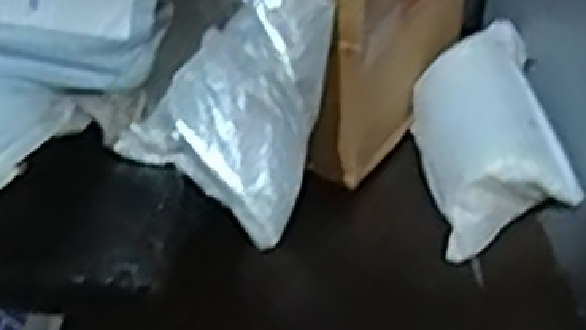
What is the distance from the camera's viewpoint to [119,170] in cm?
66.3

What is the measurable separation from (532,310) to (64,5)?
39.1cm

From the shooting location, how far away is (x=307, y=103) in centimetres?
68.1

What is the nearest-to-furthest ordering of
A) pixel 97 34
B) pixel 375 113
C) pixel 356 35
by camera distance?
pixel 97 34 → pixel 356 35 → pixel 375 113

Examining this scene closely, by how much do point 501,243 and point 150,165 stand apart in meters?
0.27

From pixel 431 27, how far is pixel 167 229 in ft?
0.95

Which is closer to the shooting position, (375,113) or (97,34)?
(97,34)

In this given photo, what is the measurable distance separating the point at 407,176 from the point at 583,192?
13.3 cm

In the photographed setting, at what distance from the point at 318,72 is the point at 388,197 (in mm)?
165

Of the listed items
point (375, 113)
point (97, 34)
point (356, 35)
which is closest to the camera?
point (97, 34)

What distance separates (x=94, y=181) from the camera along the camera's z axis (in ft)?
2.17

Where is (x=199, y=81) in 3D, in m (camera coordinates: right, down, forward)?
(-0.057, -0.051, 0.643)

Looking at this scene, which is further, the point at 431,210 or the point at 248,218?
the point at 431,210

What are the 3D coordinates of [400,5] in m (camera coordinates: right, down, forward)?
(0.073, -0.109, 0.746)

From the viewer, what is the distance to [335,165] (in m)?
0.77

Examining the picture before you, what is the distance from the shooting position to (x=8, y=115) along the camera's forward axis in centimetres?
55.4

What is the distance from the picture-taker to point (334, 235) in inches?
31.97

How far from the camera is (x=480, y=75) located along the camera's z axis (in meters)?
0.79

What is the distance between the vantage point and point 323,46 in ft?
2.23

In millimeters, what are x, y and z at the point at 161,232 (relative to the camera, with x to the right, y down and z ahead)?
(-76, 39, 603)

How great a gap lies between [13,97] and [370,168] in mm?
308

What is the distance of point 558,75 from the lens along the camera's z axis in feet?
2.57
